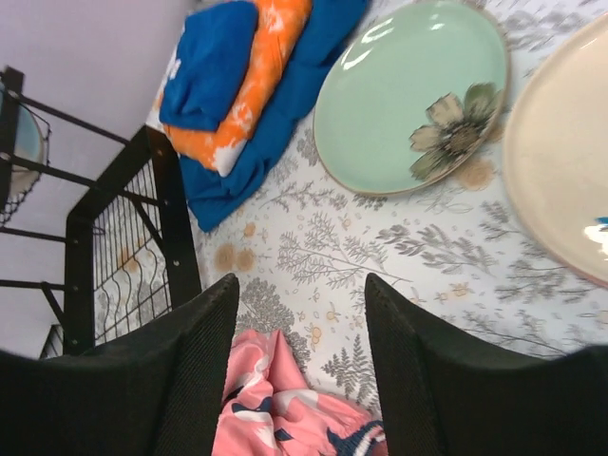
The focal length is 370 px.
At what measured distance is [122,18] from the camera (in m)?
0.685

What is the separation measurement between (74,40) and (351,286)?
65.5cm

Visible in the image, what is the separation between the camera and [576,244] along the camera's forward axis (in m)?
0.256

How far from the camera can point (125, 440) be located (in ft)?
0.204

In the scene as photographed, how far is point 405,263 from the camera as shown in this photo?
13.49 inches

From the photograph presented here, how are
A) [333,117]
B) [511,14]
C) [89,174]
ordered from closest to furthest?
[511,14]
[333,117]
[89,174]

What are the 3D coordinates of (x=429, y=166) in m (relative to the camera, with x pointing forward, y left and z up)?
(0.333, -0.112, 0.059)

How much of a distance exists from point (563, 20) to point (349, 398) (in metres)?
0.374

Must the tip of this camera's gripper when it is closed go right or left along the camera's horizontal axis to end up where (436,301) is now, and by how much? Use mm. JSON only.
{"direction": "right", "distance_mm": 114}

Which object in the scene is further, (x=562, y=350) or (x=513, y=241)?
(x=513, y=241)

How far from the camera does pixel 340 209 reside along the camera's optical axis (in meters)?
0.400

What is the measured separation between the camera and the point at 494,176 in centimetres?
31.0

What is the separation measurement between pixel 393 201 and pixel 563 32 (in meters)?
0.193

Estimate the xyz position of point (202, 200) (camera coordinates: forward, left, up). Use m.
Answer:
(0.531, 0.144, 0.044)

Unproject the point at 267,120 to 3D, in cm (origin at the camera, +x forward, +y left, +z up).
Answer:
(45.8, 4.5, 13.8)

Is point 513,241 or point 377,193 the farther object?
point 377,193

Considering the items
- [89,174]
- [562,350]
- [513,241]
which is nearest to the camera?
[562,350]

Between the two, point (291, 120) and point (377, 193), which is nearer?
point (377, 193)

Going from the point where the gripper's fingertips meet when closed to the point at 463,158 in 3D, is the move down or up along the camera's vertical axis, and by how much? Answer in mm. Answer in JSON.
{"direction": "up", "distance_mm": 80}

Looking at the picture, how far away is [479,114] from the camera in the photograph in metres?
0.315

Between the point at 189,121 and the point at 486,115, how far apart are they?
1.184 ft

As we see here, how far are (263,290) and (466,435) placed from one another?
392 mm

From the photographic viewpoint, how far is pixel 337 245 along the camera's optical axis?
392 millimetres

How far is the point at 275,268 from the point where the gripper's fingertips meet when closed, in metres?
0.293

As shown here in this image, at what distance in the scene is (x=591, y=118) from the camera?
0.880 feet

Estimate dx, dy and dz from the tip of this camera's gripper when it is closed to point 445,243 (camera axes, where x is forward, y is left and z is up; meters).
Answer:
(0.174, -0.124, 0.009)

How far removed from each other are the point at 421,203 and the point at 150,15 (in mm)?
676
